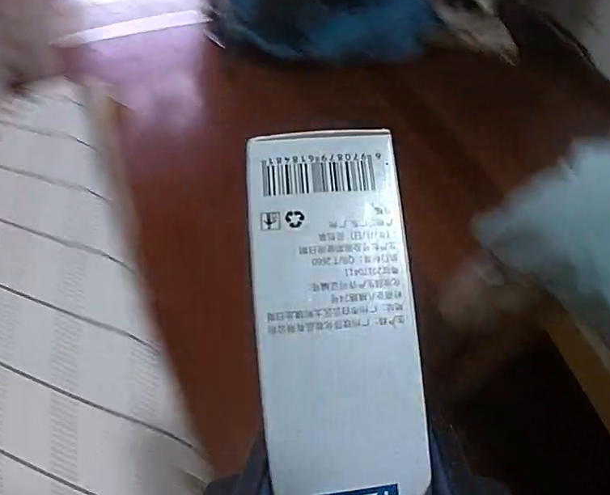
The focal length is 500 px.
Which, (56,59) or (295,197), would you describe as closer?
(295,197)

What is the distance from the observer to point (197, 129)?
114.9 centimetres

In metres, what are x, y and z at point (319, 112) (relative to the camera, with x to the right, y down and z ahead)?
(0.034, -0.352, 1.263)

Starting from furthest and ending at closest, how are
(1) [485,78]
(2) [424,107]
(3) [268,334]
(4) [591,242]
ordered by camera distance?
(1) [485,78] → (2) [424,107] → (4) [591,242] → (3) [268,334]

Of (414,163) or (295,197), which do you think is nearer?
(295,197)

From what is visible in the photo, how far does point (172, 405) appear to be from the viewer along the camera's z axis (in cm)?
31.8

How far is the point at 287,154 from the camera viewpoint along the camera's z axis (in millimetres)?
110

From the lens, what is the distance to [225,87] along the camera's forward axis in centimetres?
127.0

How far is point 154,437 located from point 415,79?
140.5cm

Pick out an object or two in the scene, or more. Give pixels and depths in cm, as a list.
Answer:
- tall white carton (341,340): 10.2 cm
- white striped cloth (10,324): 32.5 cm

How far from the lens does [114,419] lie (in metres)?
0.298

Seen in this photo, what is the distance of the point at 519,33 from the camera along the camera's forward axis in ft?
5.989

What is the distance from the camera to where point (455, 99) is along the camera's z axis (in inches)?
56.75

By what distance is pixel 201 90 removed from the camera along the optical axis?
49.08 inches

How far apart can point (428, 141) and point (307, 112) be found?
1.074 ft

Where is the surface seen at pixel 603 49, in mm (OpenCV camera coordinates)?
(1207, -874, 1689)

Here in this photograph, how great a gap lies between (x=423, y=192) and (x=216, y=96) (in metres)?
0.581

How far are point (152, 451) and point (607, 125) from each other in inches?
74.54
